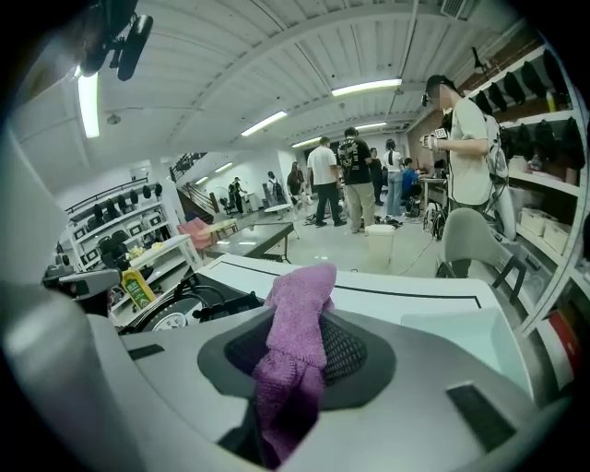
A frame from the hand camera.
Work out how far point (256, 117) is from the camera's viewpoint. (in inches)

110.9 inches

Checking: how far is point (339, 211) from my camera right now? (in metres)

3.062 metres

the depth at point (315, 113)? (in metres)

3.156 metres

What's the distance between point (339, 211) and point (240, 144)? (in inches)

154.8 inches

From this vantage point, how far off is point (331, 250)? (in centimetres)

200.5 centimetres

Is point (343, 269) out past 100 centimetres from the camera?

yes

